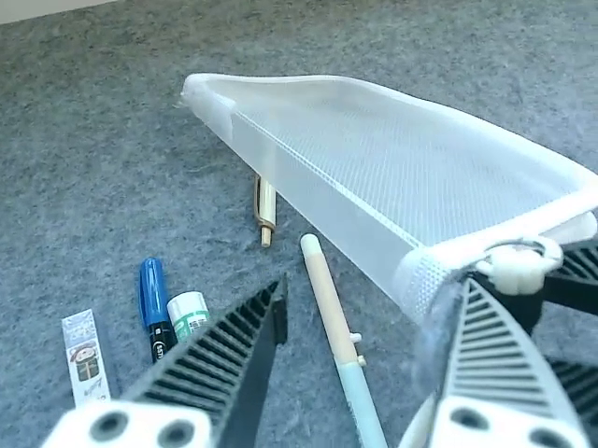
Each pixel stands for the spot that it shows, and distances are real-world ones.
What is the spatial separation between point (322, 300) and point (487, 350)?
15.2 cm

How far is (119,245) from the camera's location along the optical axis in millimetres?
261

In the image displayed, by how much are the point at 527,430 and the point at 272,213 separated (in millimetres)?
214

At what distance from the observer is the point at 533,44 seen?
1.264 feet

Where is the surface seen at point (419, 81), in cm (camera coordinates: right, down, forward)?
(10.2, -11.6, 35.4)

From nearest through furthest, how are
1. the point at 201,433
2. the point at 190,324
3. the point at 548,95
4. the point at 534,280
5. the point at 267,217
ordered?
the point at 201,433
the point at 534,280
the point at 190,324
the point at 267,217
the point at 548,95

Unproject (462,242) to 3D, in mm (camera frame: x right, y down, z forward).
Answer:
(52, 7, 131)

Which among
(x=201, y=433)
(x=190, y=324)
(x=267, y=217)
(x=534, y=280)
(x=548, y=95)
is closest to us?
(x=201, y=433)

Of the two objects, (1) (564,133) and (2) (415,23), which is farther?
(2) (415,23)

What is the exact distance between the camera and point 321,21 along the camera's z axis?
1.320 ft

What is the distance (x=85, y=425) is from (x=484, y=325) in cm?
8.4

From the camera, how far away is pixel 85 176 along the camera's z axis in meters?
0.292

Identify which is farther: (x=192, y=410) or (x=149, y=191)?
(x=149, y=191)

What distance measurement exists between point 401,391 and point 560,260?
0.125 metres

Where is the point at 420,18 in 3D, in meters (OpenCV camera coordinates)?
(0.118, -0.195, 0.407)

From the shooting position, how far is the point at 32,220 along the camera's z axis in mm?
271

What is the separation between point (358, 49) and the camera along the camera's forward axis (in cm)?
37.7

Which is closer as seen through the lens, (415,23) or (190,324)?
(190,324)

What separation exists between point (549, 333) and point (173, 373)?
8.75 inches

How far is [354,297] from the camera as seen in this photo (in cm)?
24.4

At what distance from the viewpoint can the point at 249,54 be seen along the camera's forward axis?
371 mm

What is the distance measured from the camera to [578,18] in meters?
0.412
